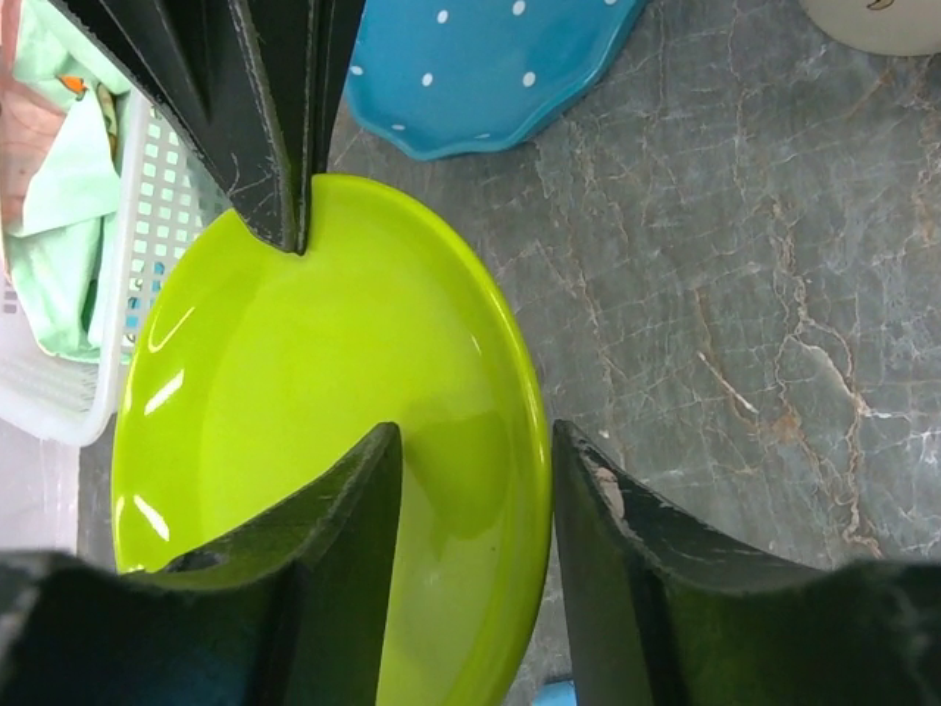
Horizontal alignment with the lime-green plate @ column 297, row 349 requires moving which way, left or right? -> left
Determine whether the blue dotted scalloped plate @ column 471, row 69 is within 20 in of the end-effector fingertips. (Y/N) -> Y
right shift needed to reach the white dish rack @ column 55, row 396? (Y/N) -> N
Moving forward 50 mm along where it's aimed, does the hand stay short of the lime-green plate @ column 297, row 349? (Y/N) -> N
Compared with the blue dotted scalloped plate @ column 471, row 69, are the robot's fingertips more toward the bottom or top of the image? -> bottom
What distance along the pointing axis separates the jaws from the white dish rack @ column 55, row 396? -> roughly 6.1 in
